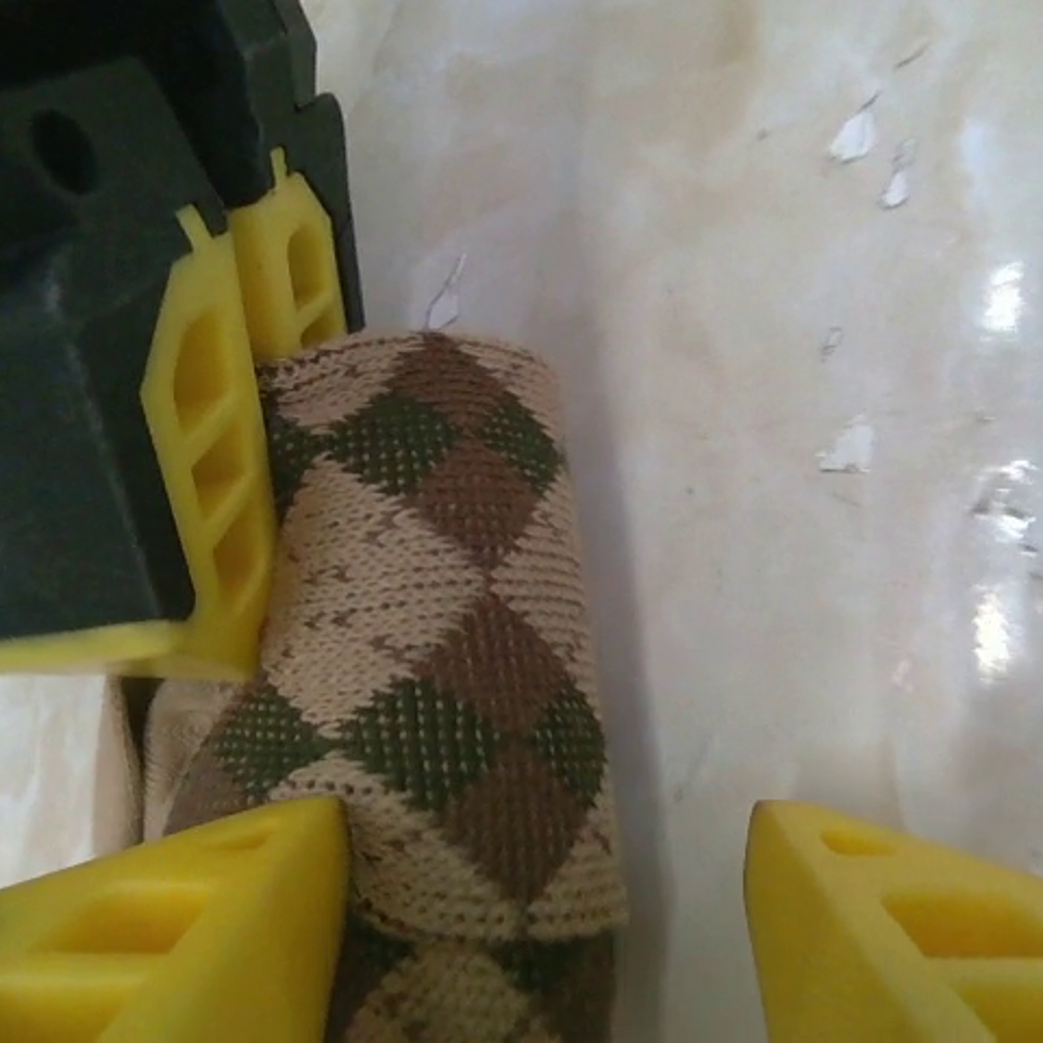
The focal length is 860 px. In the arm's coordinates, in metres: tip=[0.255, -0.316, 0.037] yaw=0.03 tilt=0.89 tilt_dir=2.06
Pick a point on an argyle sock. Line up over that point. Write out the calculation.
Argyle sock: pixel (446, 631)
Spot straight below the gripper: (547, 840)
Error right in the image: about -0.006 m
Error up in the image: about 0.022 m
Image right, in the arm's axes = (cos(yaw), sin(yaw)) = (cos(0.03), sin(0.03)) = (1.000, 0.030)
Image up, in the arm's axes = (-sin(yaw), cos(yaw)) = (-0.030, 1.000)
Move = error right * image right + error up * image up = -0.006 * (1.000, 0.030) + 0.022 * (-0.030, 1.000) = (-0.007, 0.022) m
Goal = tip + move = (0.255, -0.316) + (-0.007, 0.022) = (0.248, -0.294) m
Length of the move = sqrt((-0.007)^2 + 0.022^2) = 0.023 m
Already lined up (within 0.02 m)? 0.023 >= 0.02, so no
